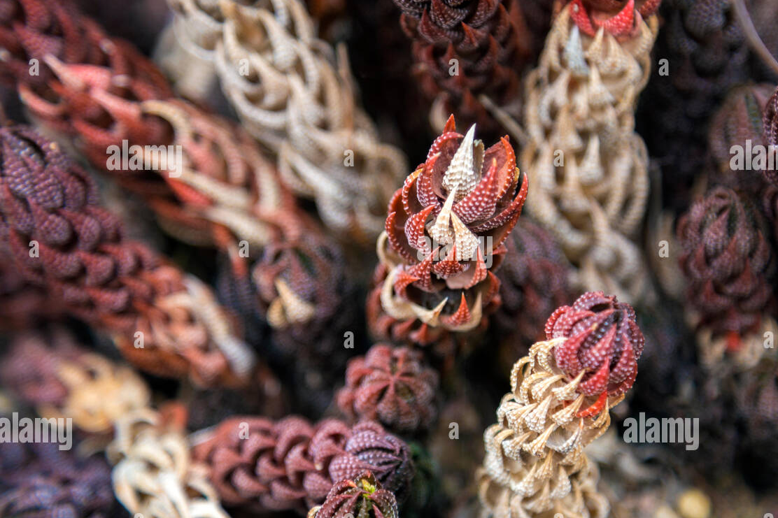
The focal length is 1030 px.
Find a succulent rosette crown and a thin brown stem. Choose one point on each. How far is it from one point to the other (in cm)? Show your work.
Succulent rosette crown: at (450, 234), depth ≈ 24.3 cm
Thin brown stem: at (762, 48), depth ≈ 25.3 cm
Offset across the image ≈ 8.9 cm
Depth offset = 25.3 - 24.3 = 1.0 cm
Straight-line distance = √(offset across the image² + depth offset²) = √(8.9² + 1.0²) = 9.0 cm
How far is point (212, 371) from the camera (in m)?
0.305
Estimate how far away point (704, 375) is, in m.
0.300
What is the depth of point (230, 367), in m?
0.309
